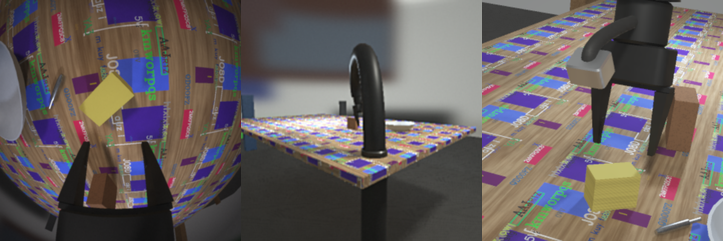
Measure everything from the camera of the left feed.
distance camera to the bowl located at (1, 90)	5.3 in.
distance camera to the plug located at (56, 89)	5.3 in.
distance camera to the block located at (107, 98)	4.3 in.
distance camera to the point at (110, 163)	8.1 in.
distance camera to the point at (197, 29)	3.7 in.
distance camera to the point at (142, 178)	8.9 in.
